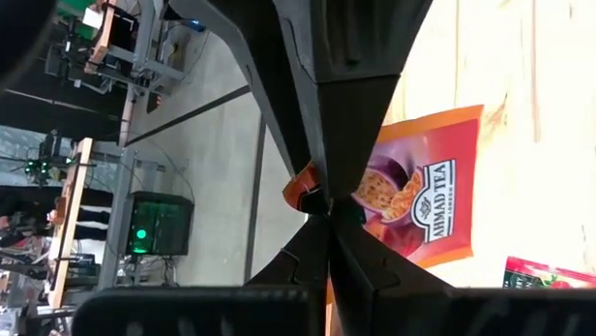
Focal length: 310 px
Is point (210,232) located more distant from the camera compared to point (513,33)? Write 1 for yes and 0 for no.
Answer: 1
Is the red-orange tea sachet near (416,193) located more distant from the camera compared to point (238,161)? Write 1 for yes and 0 for no.
Answer: 0
Is point (361,153) located more distant from the camera compared to point (112,68)? Write 1 for yes and 0 for no.
Answer: 0
Is point (590,243) located more distant from the camera compared to point (206,181)? Write 1 for yes and 0 for no.
Answer: 0
